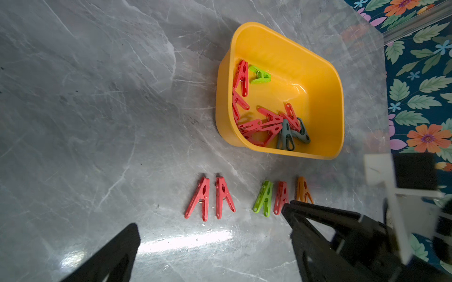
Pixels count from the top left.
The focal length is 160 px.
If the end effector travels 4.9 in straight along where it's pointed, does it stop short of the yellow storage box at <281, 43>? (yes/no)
Yes

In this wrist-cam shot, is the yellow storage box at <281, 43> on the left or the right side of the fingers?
right

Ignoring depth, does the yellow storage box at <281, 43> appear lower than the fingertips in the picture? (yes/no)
No

